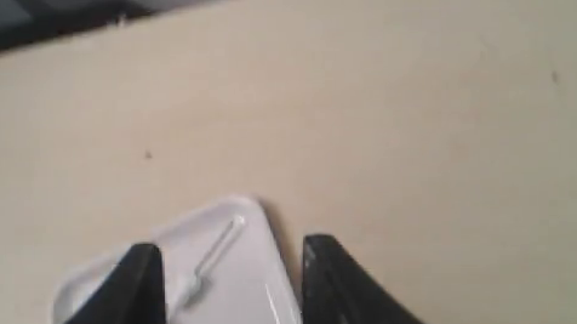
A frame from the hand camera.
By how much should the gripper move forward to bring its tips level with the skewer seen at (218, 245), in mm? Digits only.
290

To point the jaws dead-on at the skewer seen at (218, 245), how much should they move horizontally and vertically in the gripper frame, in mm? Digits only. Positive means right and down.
(-4, 172)

